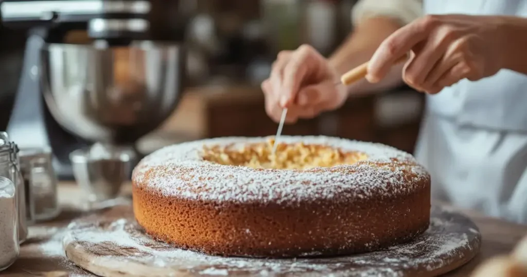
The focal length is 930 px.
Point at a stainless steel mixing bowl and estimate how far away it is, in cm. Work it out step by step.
Location: (111, 88)
Edges: (42, 89), (181, 86)
Size in pixels = √((181 − 42)² + (89 − 86)²) = 139 px
Actual size ≈ 18.7 cm
Distance from the camera = focal length × actual size / size in pixels = 930 × 18.7 / 139 = 125.1 cm
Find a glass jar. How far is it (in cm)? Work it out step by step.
Location: (40, 182)
Edges: (32, 148), (49, 219)
Size in pixels = √((49 − 32)² + (219 − 148)²) = 73 px
Actual size ≈ 8.3 cm
Distance from the camera = focal length × actual size / size in pixels = 930 × 8.3 / 73 = 105.7 cm
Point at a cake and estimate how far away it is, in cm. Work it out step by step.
Location: (282, 197)
Edges: (132, 193), (429, 197)
Size in pixels = √((429 − 132)² + (197 − 193)²) = 297 px
Actual size ≈ 29.1 cm
Distance from the camera = focal length × actual size / size in pixels = 930 × 29.1 / 297 = 91.1 cm
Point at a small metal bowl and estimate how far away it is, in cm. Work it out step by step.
Location: (102, 171)
Edges: (74, 177), (133, 163)
Size in pixels = √((133 − 74)² + (177 − 163)²) = 61 px
Actual size ≈ 7.2 cm
Distance from the camera = focal length × actual size / size in pixels = 930 × 7.2 / 61 = 109.8 cm
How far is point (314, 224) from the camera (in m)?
0.884
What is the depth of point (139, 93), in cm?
127.2
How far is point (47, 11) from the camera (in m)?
1.260
